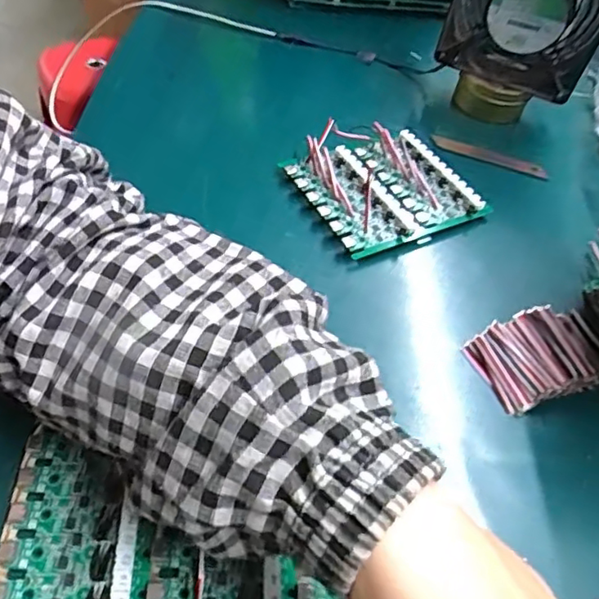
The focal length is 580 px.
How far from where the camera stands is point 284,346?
0.191 m

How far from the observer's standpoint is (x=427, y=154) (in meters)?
0.445

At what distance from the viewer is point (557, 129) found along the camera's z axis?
0.520 metres

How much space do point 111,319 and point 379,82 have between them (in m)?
0.433

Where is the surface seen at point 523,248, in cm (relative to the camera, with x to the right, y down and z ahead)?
(15.8, -3.7, 41.5)

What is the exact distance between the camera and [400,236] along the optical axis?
397mm

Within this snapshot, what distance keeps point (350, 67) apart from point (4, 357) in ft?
1.471

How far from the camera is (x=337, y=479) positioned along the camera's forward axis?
0.584ft

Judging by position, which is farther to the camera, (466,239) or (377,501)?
(466,239)

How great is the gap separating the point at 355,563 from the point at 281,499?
0.093 ft

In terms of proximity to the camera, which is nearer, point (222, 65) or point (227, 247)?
point (227, 247)

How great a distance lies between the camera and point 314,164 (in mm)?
428

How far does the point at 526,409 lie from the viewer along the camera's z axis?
13.03 inches

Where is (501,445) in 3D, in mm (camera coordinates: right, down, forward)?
(106, 77, 317)

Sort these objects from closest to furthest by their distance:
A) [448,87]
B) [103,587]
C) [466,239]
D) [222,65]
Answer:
[103,587] → [466,239] → [448,87] → [222,65]

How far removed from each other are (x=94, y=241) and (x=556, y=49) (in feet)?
1.366

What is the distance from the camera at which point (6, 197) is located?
0.233 m

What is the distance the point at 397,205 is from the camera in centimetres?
41.1

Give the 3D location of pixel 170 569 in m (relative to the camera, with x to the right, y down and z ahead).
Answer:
(-0.056, 0.116, 0.255)

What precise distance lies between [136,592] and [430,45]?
0.542 metres

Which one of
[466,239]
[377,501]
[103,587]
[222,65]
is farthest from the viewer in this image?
[222,65]

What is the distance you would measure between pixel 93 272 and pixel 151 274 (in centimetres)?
2.3

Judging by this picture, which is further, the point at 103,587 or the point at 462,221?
the point at 462,221
